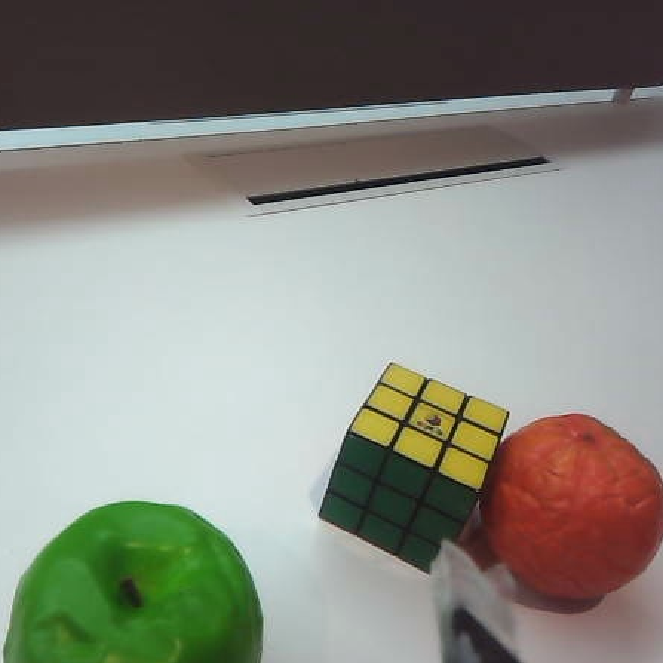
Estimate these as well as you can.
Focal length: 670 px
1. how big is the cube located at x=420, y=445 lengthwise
7.8 centimetres
